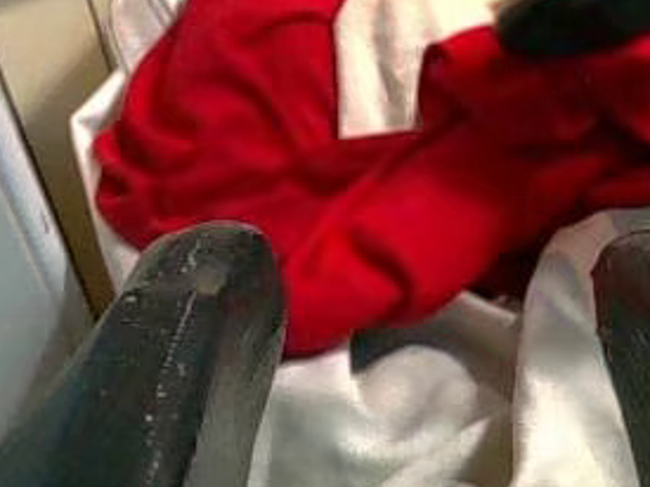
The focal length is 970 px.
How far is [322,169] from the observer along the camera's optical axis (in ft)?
0.94

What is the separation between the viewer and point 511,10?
0.25m

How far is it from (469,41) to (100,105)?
0.13 metres

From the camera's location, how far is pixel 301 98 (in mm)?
307

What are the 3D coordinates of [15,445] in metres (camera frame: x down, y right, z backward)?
(0.013, -0.021, -0.066)

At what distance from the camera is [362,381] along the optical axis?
0.789 feet

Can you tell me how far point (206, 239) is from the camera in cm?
9.0

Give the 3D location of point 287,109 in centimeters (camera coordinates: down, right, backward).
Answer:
(-4.3, -1.2, -30.4)

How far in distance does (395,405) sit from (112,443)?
173 millimetres

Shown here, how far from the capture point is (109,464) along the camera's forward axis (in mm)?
62

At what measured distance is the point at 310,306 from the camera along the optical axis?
0.25 metres

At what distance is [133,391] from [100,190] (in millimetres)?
239

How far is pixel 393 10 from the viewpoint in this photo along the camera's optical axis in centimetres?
34.9

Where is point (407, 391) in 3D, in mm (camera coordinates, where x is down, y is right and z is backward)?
(35, 20, -235)

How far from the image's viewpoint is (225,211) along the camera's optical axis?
0.29 meters

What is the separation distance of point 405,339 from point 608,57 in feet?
0.32
